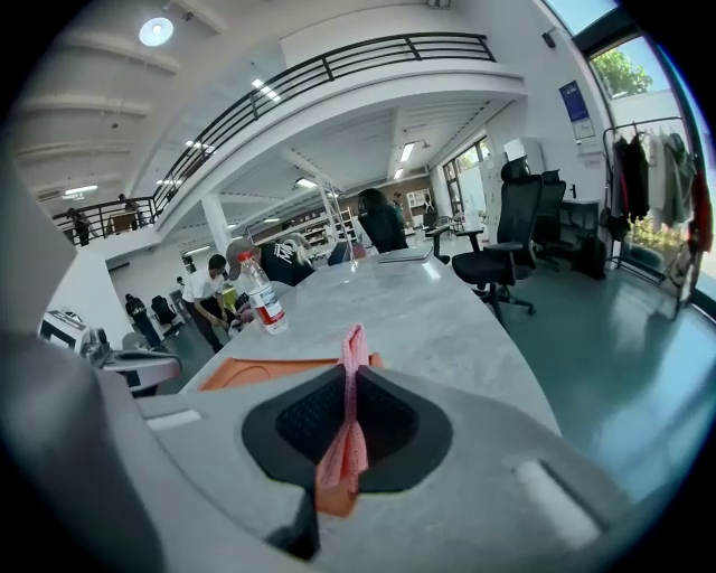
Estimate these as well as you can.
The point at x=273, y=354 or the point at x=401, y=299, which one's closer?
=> the point at x=273, y=354
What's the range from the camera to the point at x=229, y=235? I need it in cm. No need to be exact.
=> 263 cm
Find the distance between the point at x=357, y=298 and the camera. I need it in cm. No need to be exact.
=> 49 cm
